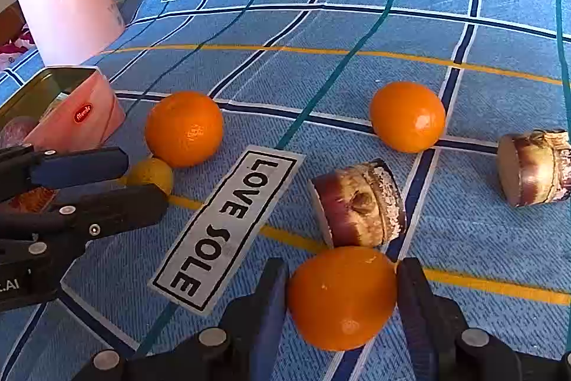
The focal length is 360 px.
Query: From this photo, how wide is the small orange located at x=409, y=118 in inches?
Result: 1.5
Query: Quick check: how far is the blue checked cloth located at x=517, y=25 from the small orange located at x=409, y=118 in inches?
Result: 7.3
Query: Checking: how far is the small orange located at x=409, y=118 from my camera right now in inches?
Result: 6.6
